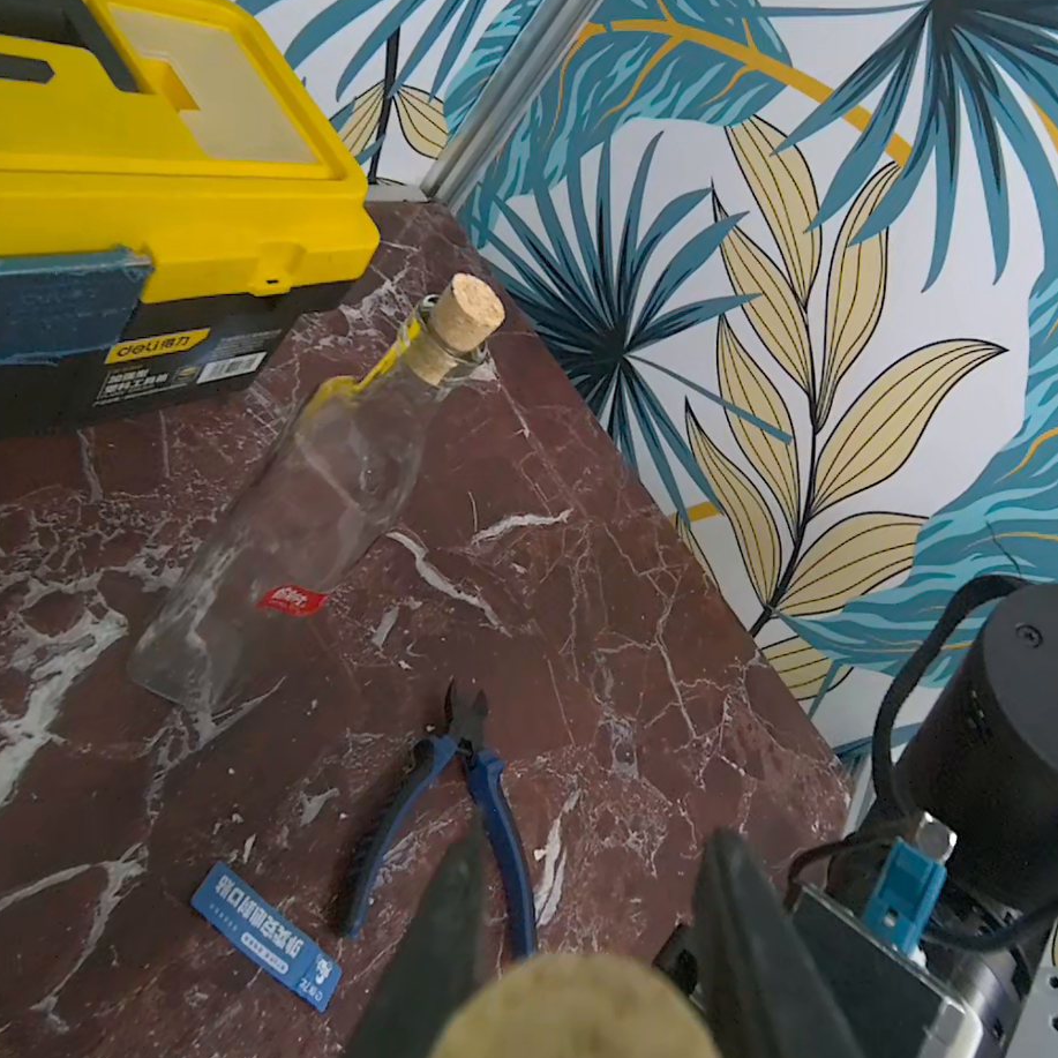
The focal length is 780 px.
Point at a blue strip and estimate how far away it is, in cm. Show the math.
Location: (267, 936)
Edges: (203, 882), (333, 995)
Size in pixels = √((333 − 203)² + (995 − 882)²) = 172 px
True size ≈ 8.0 cm
Distance = focal length × true size ÷ size in pixels = 780 × 8.0 ÷ 172 = 36.3 cm
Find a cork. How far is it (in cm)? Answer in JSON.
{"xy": [575, 1037], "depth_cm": 6.5}
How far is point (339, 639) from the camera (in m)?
0.480
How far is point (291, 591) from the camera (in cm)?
33.5
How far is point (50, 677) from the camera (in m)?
0.368
